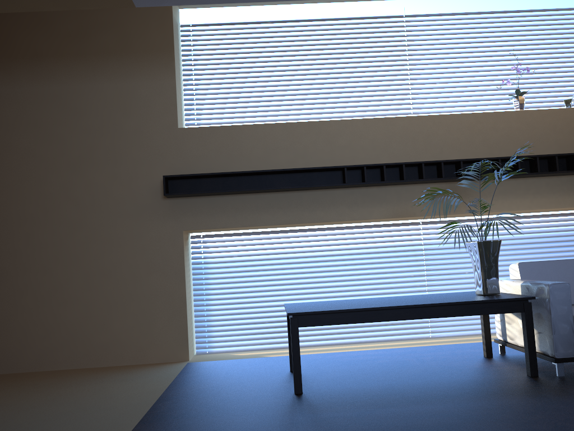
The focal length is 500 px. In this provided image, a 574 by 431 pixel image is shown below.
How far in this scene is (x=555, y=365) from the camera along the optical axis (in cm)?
410

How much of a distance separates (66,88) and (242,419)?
13.7 feet

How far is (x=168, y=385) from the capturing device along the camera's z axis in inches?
166

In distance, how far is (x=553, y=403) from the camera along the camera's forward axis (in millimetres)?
3107

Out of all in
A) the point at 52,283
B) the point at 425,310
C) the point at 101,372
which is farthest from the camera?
the point at 52,283

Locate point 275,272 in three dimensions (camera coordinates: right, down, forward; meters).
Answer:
(-0.13, 0.51, 5.78)

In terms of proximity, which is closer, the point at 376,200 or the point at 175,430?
the point at 175,430

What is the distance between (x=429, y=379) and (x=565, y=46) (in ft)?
15.3

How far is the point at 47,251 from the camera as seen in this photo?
534 centimetres

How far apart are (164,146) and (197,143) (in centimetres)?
36

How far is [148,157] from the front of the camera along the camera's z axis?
17.9 ft

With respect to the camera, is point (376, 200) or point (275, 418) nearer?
point (275, 418)

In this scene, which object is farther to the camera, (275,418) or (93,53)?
(93,53)

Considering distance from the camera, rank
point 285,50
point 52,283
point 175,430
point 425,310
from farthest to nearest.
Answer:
point 285,50, point 52,283, point 425,310, point 175,430

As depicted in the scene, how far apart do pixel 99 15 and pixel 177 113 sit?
4.63 ft

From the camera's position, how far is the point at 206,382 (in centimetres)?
426

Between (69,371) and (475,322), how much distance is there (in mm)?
4513

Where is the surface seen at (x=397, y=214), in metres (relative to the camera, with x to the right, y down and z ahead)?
(1.23, -0.15, 5.51)

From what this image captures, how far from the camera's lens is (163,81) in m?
5.52

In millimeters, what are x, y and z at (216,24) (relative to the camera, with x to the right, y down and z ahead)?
(-842, -2434, 5946)

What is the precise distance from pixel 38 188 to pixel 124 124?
3.78ft

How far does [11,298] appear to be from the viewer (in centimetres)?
530

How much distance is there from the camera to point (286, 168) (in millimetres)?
5499
